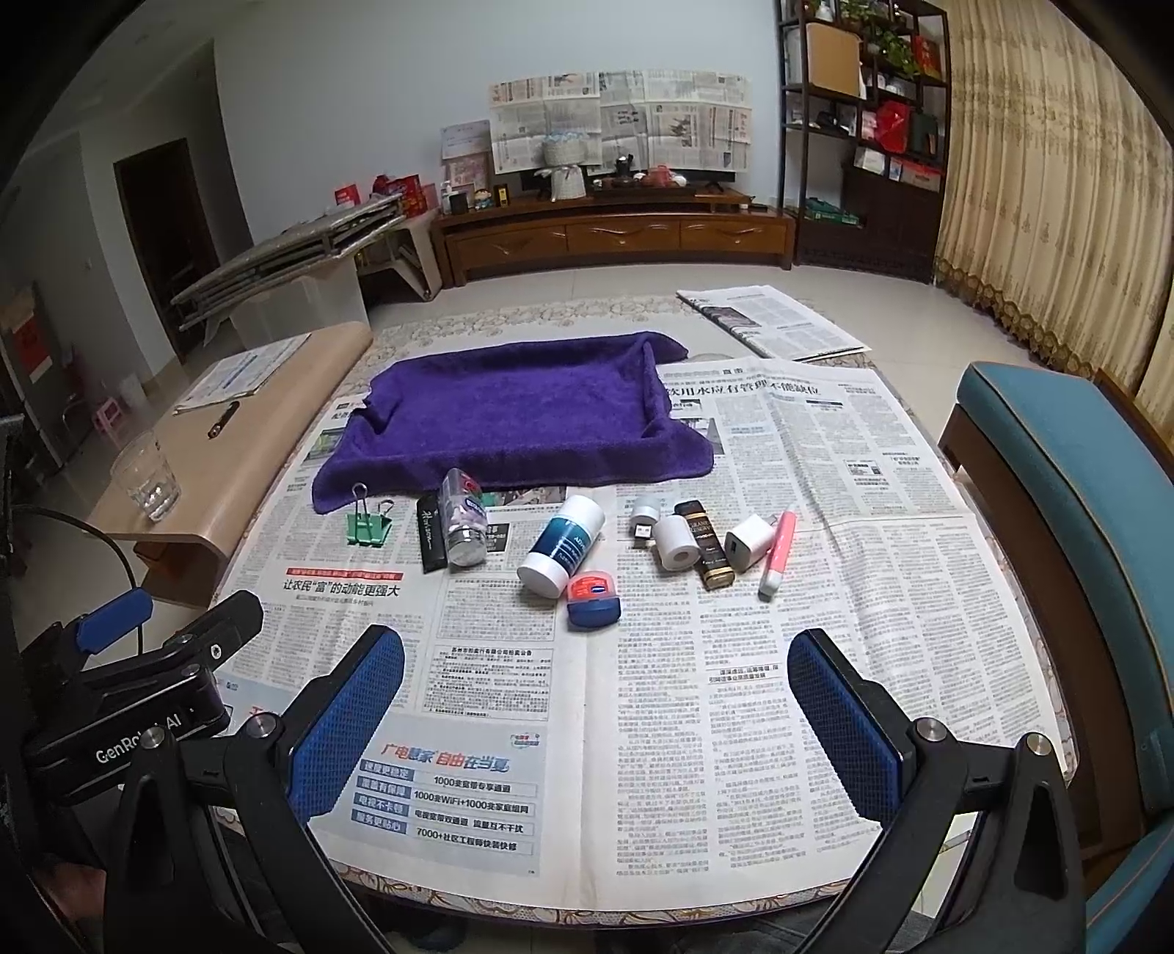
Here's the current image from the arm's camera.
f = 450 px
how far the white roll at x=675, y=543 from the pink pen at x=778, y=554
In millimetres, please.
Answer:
79mm.
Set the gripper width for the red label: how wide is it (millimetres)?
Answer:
35mm.
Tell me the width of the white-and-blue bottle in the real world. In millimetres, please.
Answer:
36mm.
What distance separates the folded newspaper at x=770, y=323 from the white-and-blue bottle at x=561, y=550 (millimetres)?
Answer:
508mm.
